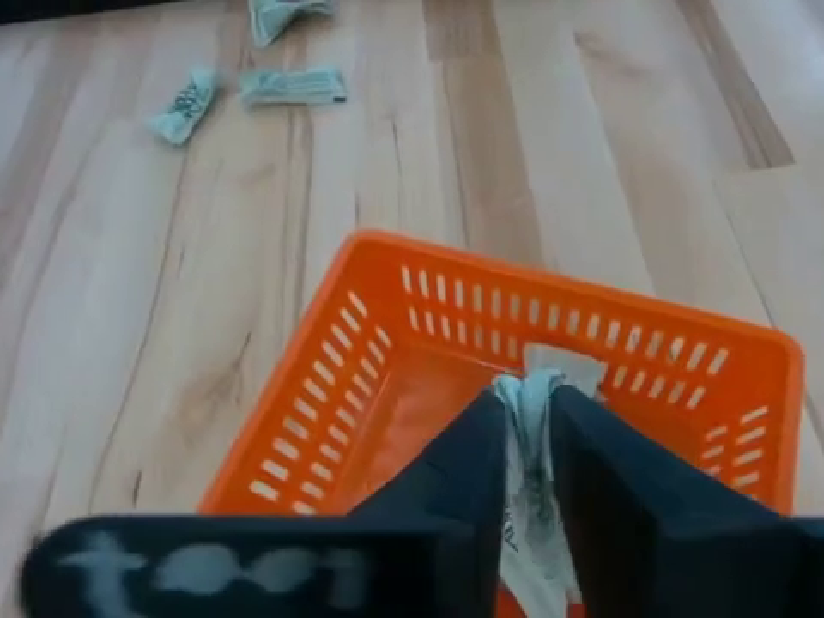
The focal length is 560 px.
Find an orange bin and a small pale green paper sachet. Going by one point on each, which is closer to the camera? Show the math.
Orange bin: at (426, 316), depth ≈ 22.0 cm
Small pale green paper sachet: at (311, 86), depth ≈ 31.3 cm
Depths: 22.0 < 31.3
Closer to the camera: orange bin
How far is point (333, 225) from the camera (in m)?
0.274
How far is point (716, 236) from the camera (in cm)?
25.5
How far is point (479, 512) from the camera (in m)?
0.059
